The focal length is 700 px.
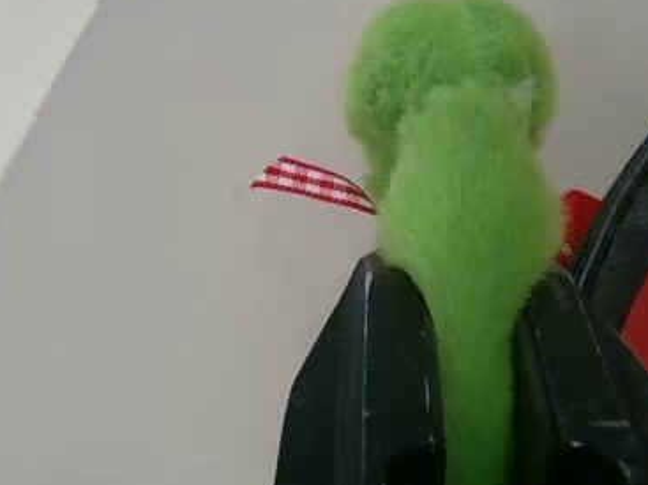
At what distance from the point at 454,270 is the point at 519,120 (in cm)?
2.3

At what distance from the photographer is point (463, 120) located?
0.080 metres

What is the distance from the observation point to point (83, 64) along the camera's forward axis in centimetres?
37.2

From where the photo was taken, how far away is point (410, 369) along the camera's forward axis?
0.213 ft

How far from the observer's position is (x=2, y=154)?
38.9cm

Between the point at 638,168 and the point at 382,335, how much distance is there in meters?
0.088

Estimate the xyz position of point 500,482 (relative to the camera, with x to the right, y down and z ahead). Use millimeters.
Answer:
(18, 24, 69)

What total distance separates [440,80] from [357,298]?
0.032 meters

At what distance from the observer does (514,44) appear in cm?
8.8

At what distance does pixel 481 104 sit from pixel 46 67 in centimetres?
37.4

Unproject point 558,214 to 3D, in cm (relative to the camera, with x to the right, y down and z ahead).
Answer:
(2.8, -0.3, 8.0)

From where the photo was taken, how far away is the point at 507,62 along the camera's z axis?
0.286 feet

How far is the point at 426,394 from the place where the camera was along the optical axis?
63 millimetres

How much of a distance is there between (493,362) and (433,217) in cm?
1.7

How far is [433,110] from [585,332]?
0.032 metres

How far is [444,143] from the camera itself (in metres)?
0.079

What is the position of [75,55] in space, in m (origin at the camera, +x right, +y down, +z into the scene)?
(-0.135, -0.102, 0.383)

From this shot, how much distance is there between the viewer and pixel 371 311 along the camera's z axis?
0.073 metres
